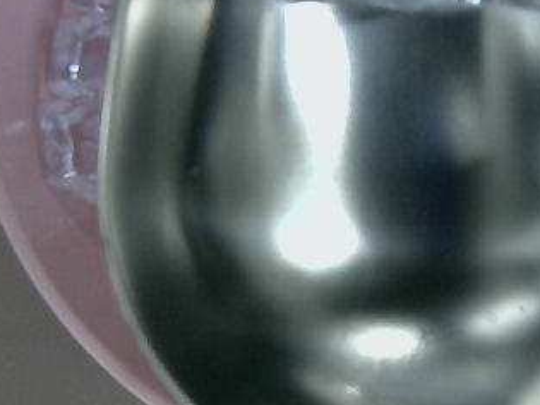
Prompt: please estimate depth for point 506,211
Answer in a sentence.
Response: Point 506,211 sits about 11.7 cm away.

Prompt: I'm wondering how far point 252,146 is from point 455,371. Tell me briefly.
Response: approx 4.4 cm

Prompt: what depth is point 252,146 at
Tell me briefly.
Response: Estimated at 11.8 cm.

Prompt: Please tell me the depth of point 455,371 as seen from the camera. Tell me briefly.
Response: About 11.1 cm from the camera.

Prompt: Camera-wise, point 182,143 or point 132,345, which is closer? Answer in a sentence.
Response: That would be point 182,143.

Prompt: How far away does point 139,373 sit from the point where this was shot? Tell me briefly.
Response: Somewhere near 18.2 cm.

Prompt: Please report the distance between the lens and point 67,31. Answer in a sentence.
Response: Its depth is about 20.6 cm.

